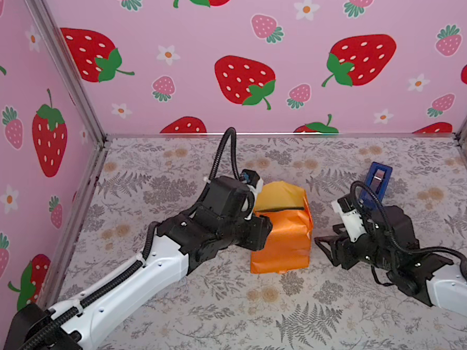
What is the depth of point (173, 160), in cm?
117.8
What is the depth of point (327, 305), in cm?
89.0
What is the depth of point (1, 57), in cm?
78.2
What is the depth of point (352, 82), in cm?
113.3
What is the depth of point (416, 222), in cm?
103.8
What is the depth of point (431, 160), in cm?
118.4
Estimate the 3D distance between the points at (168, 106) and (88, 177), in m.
0.335
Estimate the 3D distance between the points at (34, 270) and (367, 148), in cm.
98.5
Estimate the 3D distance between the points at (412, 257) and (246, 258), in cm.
42.2
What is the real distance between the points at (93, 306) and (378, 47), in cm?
92.9
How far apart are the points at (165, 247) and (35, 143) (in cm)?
60.0
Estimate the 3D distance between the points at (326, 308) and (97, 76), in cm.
88.9
